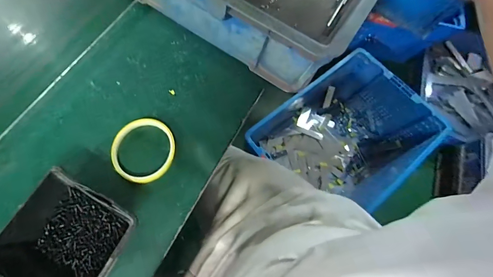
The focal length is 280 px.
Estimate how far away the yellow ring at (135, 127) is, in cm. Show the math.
Opposite edges: (143, 118), (143, 184)
Real size: about 9.5 cm
Size in pixels = 184 - 118 = 66 px
Distance = focal length * real size / size in pixels = 280 * 9.5 / 66 = 40.3 cm
